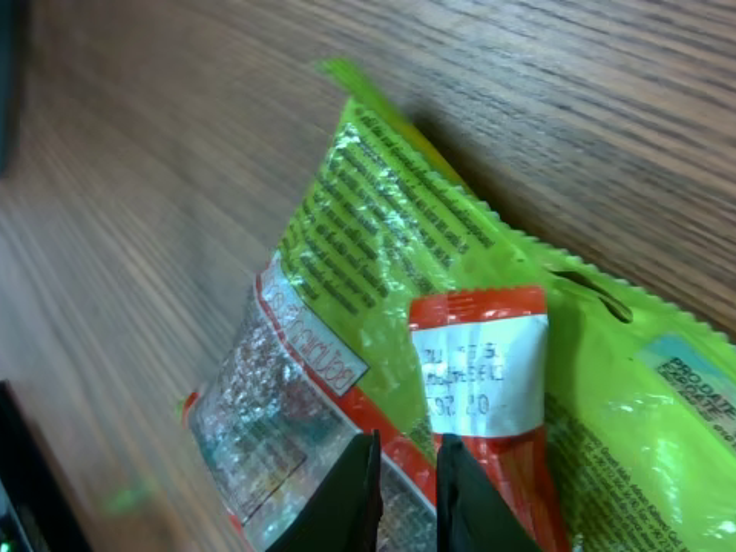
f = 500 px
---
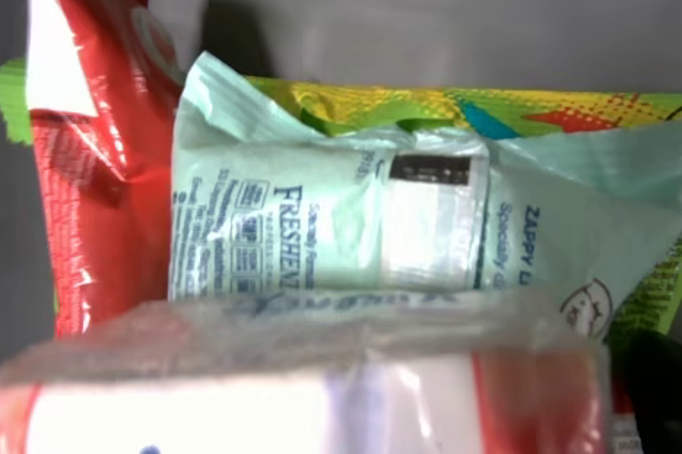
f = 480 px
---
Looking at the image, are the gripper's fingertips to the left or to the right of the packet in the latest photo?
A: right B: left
A
